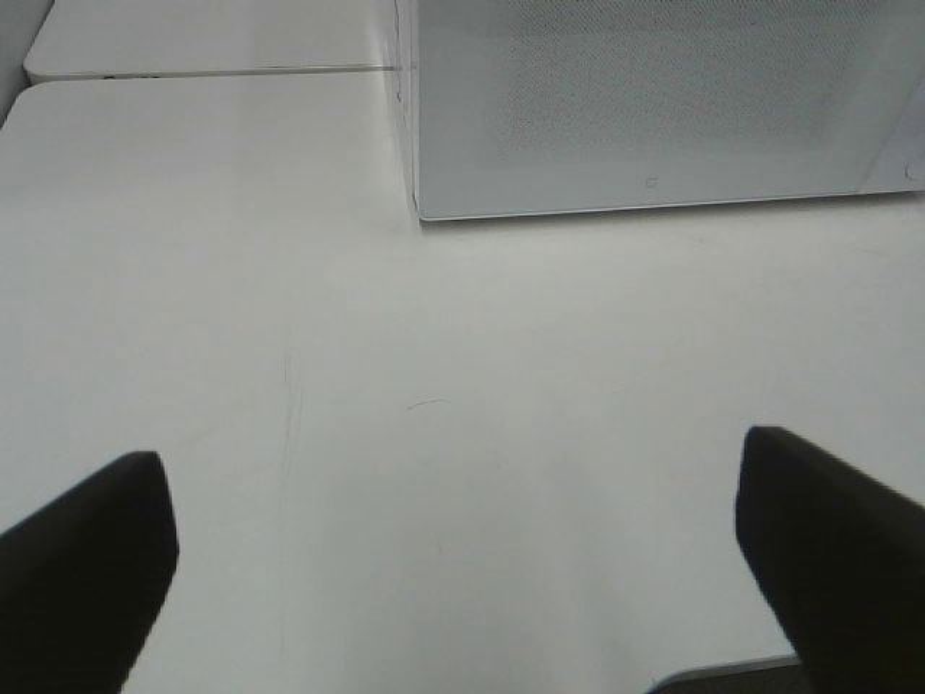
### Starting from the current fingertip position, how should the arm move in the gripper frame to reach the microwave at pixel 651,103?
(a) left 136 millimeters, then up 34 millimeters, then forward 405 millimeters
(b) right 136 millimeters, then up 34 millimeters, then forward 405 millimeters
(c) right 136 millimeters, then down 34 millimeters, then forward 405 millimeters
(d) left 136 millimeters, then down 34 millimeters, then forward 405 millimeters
b

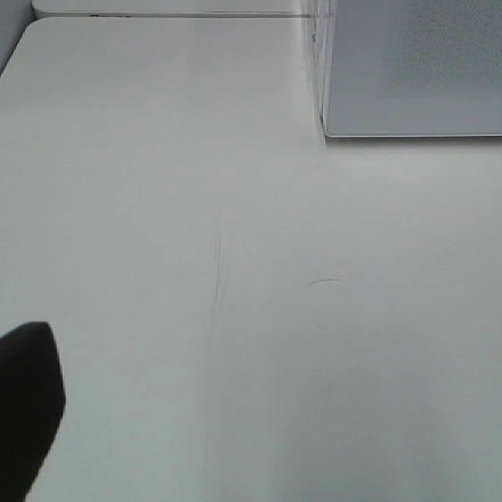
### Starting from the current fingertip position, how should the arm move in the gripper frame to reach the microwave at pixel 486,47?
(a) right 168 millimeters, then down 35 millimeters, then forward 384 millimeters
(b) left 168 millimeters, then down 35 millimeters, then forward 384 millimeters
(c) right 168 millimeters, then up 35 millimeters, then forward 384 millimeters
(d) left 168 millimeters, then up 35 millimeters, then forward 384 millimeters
c

